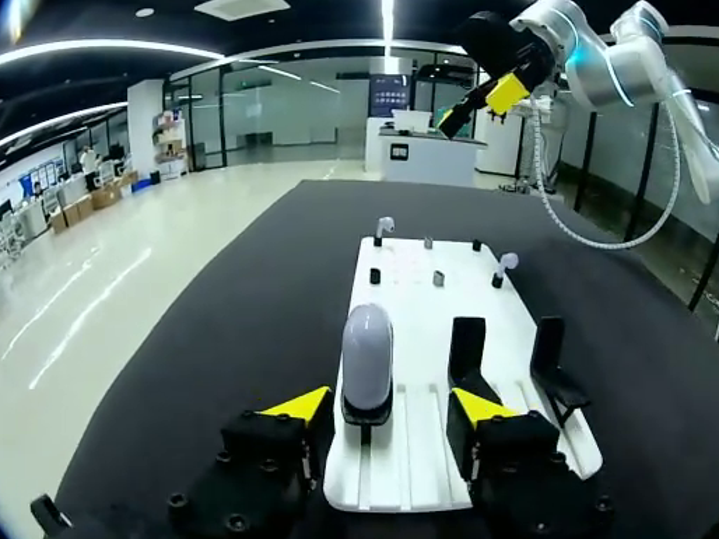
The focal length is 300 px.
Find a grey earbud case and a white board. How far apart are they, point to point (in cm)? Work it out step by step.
Grey earbud case: pixel (365, 359), depth ≈ 12.8 cm
White board: pixel (410, 479), depth ≈ 12.0 cm
Difference across the image ≈ 6.5 cm
Depth difference = 12.8 - 12.0 = 0.8 cm
Total distance = sqrt(difference across the image^2 + depth difference^2) = sqrt(6.5^2 + 0.8^2) = 6.5 cm
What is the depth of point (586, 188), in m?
2.901
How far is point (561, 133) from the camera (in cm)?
257.0
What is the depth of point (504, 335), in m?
0.220
